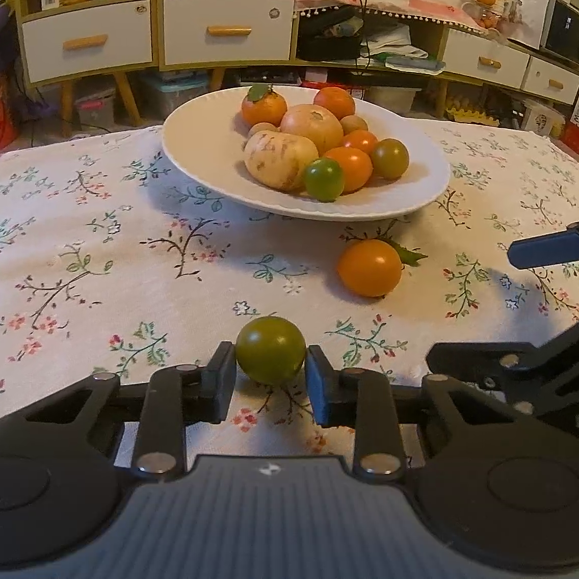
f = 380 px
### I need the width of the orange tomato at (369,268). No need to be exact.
37 millimeters

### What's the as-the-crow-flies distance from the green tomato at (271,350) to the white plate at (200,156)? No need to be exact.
156 millimeters

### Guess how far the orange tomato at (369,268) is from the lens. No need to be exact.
197 millimeters

